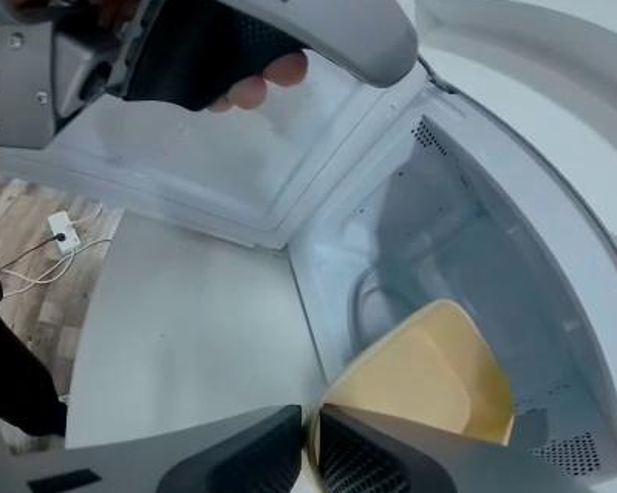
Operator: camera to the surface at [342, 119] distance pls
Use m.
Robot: Its depth is about 0.183 m.
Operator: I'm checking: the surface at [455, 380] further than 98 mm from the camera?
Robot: yes
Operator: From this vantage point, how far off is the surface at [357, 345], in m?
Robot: Looks like 0.225 m.
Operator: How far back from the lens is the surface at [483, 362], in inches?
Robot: It's about 5.6 in away.
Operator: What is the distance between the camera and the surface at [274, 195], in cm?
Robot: Maybe 23.1 cm.
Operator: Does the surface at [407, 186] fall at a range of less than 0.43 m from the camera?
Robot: yes
